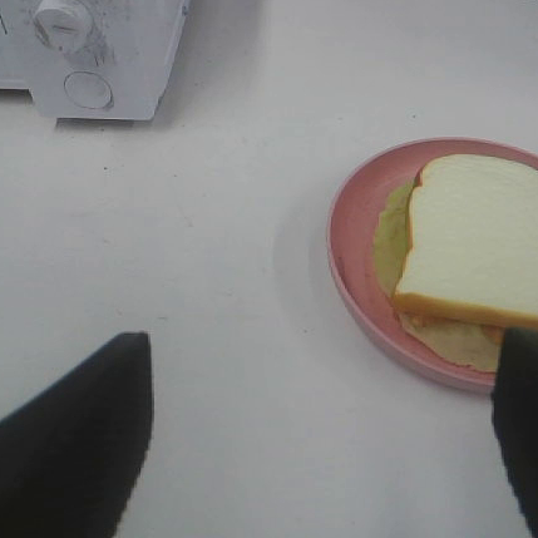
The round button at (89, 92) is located 17 inches from the end effector's fingertips.
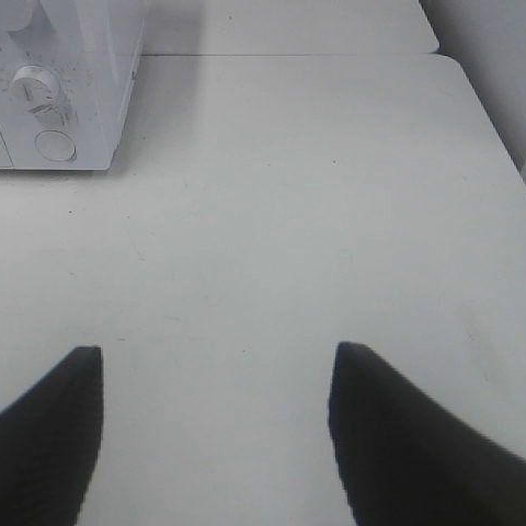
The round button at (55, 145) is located 17 inches from the end effector's fingertips.
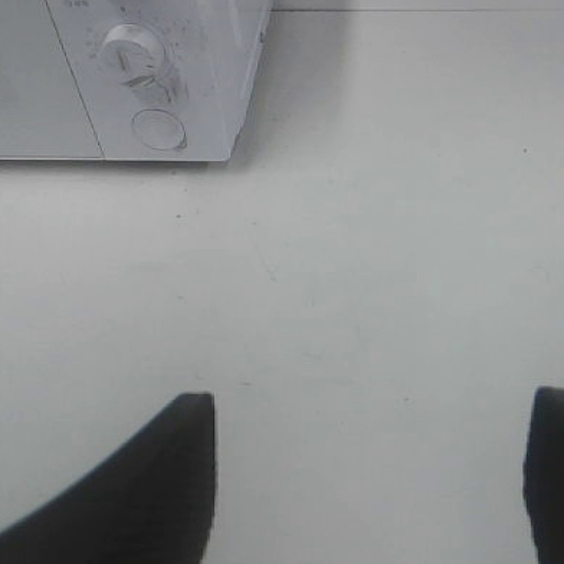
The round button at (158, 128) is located 17 inches from the end effector's fingertips.
